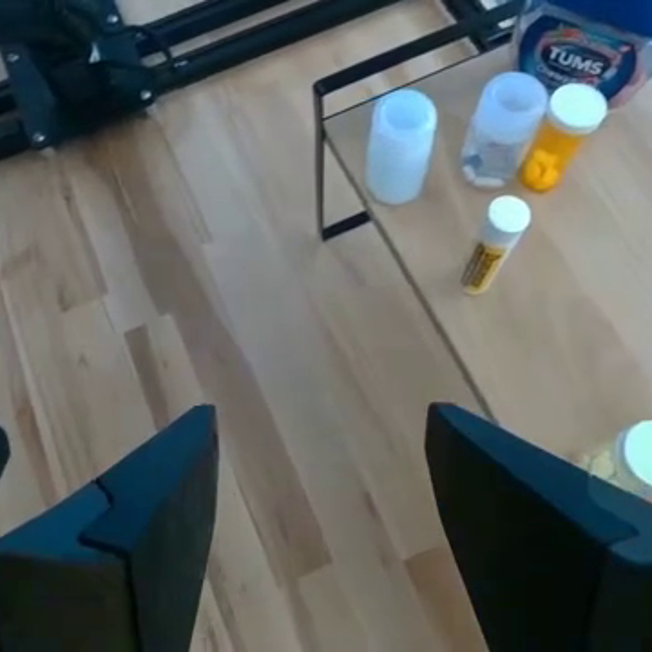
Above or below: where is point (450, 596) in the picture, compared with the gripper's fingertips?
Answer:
Point (450, 596) appears below the gripper's fingertips in the picture.
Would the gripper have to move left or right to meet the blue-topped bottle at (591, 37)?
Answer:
Right, no doubt.
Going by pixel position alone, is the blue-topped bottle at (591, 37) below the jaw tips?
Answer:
No.
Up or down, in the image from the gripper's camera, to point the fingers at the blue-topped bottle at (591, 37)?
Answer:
Go up to aim at the blue-topped bottle at (591, 37).
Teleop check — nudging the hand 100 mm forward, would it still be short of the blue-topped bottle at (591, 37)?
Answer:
yes
